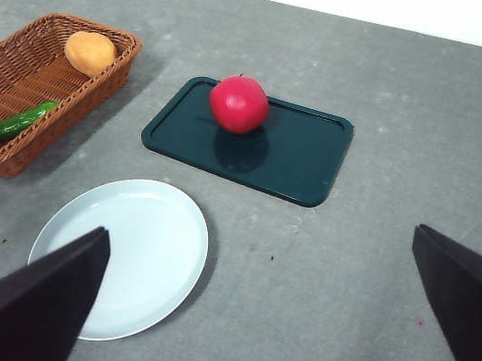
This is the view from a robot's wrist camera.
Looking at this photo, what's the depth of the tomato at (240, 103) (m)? approx. 0.528 m
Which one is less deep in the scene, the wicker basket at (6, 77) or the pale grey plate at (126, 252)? the pale grey plate
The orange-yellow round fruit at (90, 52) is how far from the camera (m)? approx. 0.599 m
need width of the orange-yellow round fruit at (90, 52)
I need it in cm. approx. 7.5 cm
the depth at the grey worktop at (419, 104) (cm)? approx. 62.7 cm
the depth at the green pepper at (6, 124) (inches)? approx. 20.9 in
